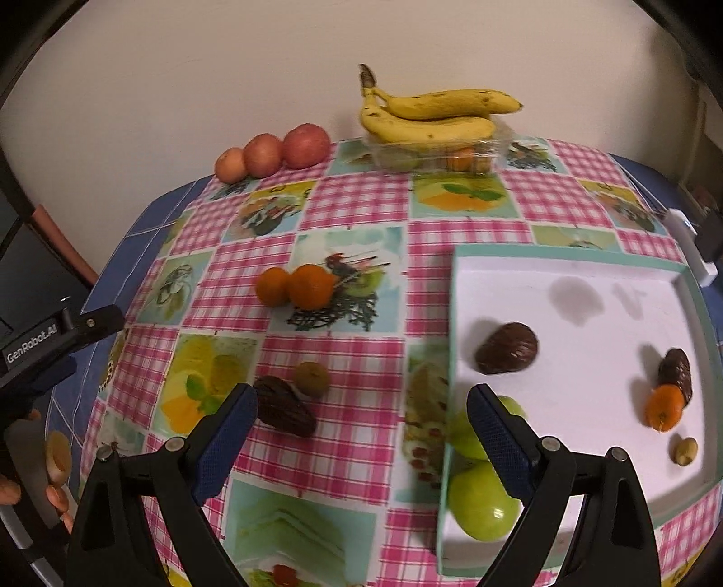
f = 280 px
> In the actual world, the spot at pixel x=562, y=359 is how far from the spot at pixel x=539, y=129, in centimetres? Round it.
About 41 centimetres apart.
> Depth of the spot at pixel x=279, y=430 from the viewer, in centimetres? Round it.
Somewhere near 19 centimetres.
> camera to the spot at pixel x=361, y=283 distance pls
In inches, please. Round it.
Looks like 10 inches.
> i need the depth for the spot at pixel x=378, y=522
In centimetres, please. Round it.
I'd say 14 centimetres.
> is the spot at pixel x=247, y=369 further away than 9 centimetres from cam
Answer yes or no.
yes
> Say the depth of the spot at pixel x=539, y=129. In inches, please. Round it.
About 13 inches.
